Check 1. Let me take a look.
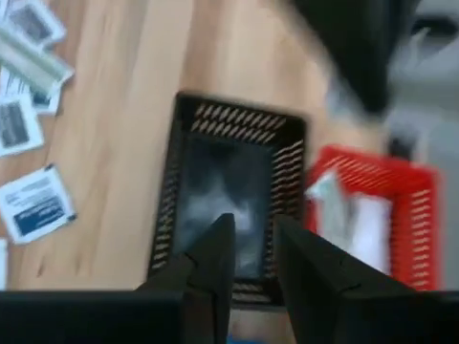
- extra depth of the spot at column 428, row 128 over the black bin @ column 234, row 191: 51 mm
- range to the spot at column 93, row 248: 254 mm
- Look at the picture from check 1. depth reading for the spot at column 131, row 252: 260 mm
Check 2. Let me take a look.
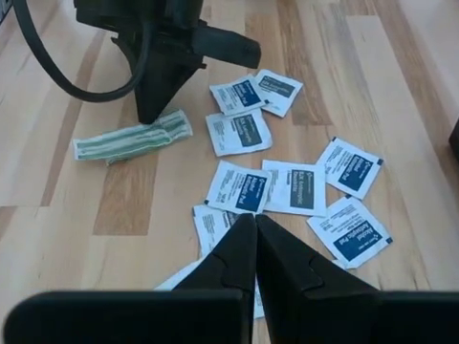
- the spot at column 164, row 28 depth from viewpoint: 239 mm
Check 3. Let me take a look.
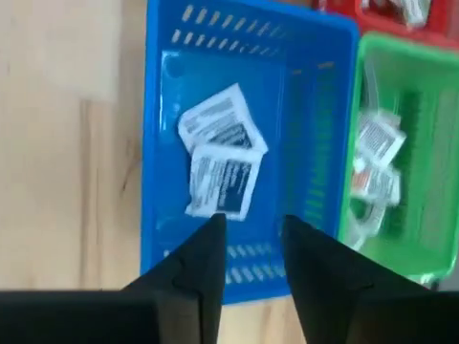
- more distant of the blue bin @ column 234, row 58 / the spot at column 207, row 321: the blue bin @ column 234, row 58
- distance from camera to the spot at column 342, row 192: 178 mm
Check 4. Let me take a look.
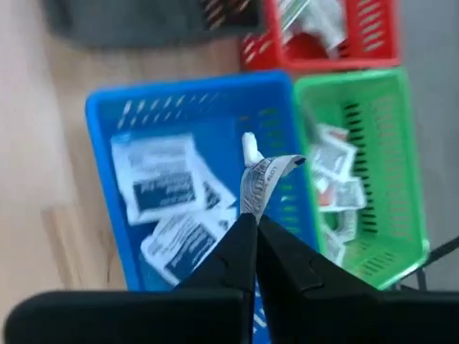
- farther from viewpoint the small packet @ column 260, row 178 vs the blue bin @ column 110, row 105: the blue bin
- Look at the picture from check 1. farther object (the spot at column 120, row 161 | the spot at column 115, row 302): the spot at column 120, row 161
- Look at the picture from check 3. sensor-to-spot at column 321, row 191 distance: 189 mm
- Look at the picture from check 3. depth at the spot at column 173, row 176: 197 mm
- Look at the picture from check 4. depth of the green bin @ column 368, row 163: 263 mm
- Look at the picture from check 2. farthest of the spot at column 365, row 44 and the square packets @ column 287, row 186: the spot at column 365, row 44
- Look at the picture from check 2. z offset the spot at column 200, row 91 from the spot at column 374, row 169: 51 mm
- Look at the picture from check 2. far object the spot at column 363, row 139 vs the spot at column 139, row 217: the spot at column 363, row 139
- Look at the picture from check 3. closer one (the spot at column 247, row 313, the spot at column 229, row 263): the spot at column 229, row 263
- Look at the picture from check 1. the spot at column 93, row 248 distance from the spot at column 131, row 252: 31 mm
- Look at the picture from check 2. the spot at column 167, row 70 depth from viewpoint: 275 mm
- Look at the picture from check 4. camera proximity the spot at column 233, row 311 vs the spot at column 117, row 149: the spot at column 233, row 311
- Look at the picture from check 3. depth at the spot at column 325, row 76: 185 mm
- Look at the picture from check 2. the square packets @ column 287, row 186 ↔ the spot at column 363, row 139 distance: 96 mm
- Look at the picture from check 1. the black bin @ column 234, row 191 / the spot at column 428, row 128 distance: 227 mm
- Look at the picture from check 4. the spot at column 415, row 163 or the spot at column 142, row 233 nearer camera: the spot at column 142, row 233
